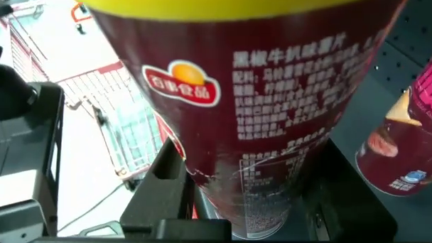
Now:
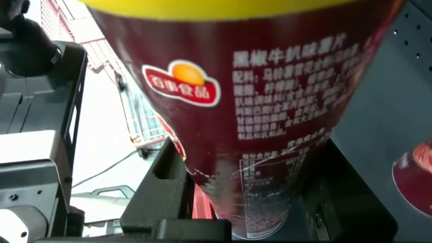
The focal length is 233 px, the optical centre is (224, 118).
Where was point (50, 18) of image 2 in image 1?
[22, 61]
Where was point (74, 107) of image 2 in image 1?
[55, 144]
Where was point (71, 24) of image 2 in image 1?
[43, 65]
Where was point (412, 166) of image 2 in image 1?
[368, 152]
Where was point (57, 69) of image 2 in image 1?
[34, 110]
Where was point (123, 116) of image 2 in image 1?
[106, 149]
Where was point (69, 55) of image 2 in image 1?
[45, 94]
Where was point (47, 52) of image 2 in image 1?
[22, 93]
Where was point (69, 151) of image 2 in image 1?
[53, 189]
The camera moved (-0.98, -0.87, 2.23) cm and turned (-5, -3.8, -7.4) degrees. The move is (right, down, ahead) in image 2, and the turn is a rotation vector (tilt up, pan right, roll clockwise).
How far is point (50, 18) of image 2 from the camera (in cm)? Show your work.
In image 1: (22, 61)
Lens distortion: small
Corrected for the turn = (22, 61) rotated by (5, 3.8, 7.4) degrees = (52, 18)
Disparity in x = 52 - 50 = 2 px, too small to triangulate
Depth ~ 76.0 cm
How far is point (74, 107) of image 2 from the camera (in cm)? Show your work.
In image 1: (55, 144)
Lens distortion: small
Corrected for the turn = (55, 144) rotated by (5, 3.8, 7.4) degrees = (77, 103)
Disparity in y = 103 - 107 = -4 px, too small to triangulate
Depth ~ 42.1 cm
